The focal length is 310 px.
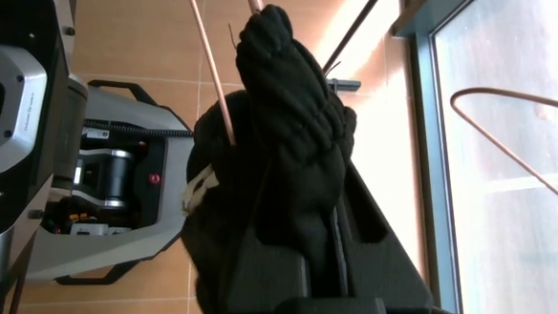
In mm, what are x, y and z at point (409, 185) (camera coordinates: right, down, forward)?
(564, 124, 1319)

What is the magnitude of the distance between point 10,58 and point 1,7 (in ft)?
0.213

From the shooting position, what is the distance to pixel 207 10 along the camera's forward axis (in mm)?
1288

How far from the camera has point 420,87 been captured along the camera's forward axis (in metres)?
1.355

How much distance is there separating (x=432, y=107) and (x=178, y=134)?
108.8 cm

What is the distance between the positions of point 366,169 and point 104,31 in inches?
46.55

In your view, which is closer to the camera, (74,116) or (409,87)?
(74,116)

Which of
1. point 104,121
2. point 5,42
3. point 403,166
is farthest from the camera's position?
point 403,166

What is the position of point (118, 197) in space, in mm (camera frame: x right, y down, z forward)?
(-477, 119, 917)

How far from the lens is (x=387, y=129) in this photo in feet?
4.413

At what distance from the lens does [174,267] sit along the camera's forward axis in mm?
1149

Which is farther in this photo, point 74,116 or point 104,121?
point 104,121

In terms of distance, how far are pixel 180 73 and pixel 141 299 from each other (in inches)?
34.04

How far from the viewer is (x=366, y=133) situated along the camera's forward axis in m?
1.333

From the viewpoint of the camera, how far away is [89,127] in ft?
3.003

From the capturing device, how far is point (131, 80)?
1.183 metres

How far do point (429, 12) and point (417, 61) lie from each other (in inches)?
7.92

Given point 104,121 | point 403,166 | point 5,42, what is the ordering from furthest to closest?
1. point 403,166
2. point 104,121
3. point 5,42

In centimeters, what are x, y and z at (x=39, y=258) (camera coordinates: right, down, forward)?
(-64.8, 27.5, 83.1)

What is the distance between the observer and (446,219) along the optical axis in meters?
1.305

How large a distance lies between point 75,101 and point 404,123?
1.252 m

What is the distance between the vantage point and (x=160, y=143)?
919 millimetres
